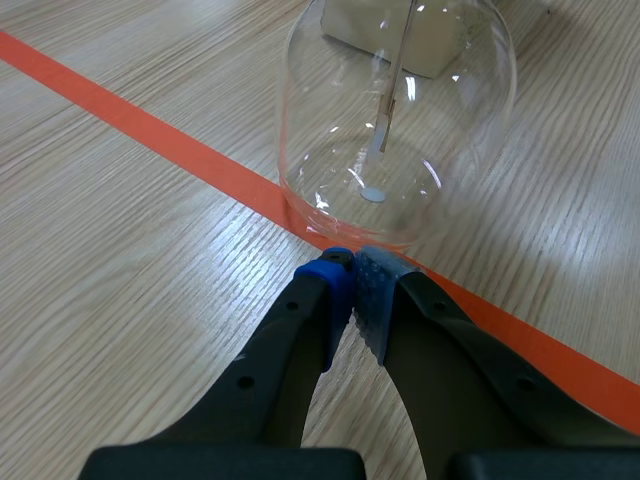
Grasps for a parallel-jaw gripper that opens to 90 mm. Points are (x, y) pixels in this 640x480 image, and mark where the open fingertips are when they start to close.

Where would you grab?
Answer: [[354, 128], [406, 134]]

